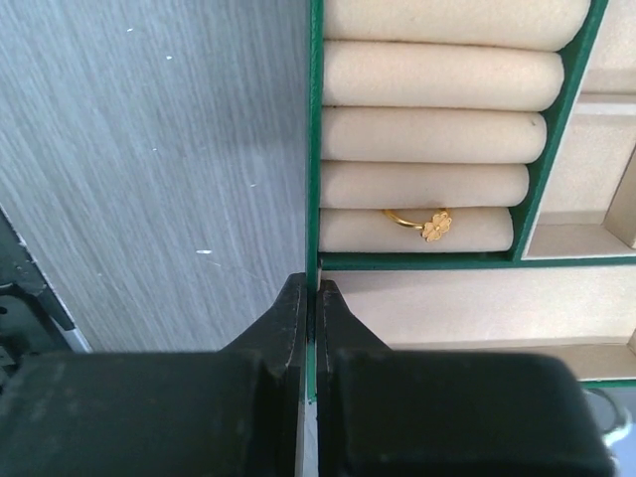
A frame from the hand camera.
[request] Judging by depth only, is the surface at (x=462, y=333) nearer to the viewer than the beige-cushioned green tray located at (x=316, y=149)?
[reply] no
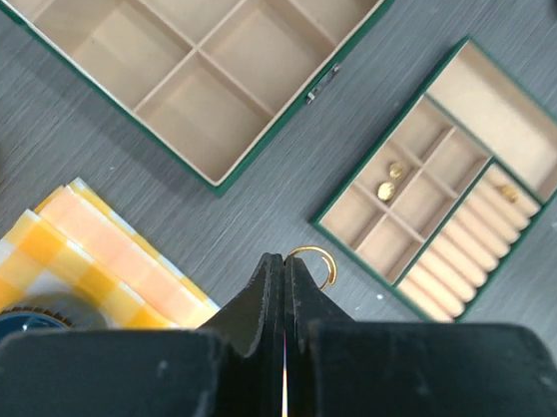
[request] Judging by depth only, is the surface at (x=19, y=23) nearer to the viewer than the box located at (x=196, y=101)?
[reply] yes
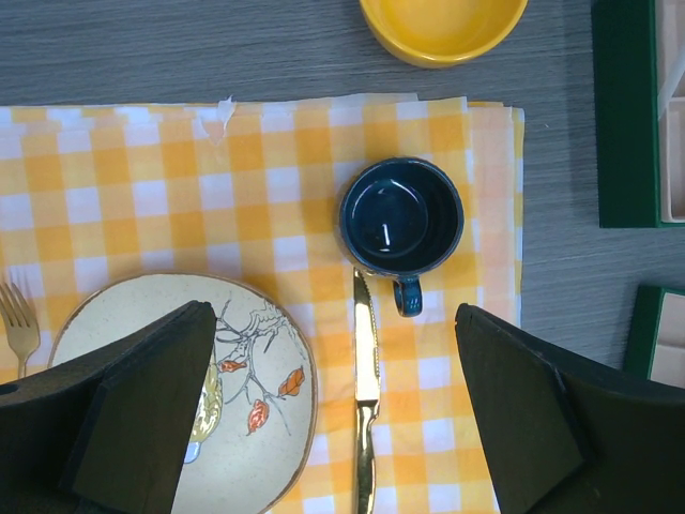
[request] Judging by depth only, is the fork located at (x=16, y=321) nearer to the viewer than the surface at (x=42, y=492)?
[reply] no
